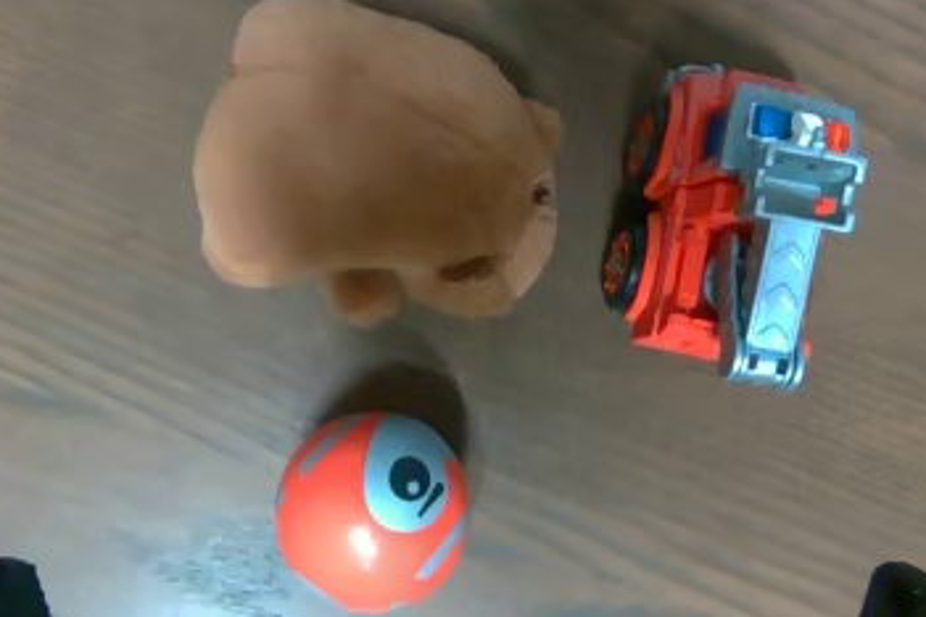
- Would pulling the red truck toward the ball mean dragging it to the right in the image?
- no
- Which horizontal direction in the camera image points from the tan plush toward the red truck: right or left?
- right
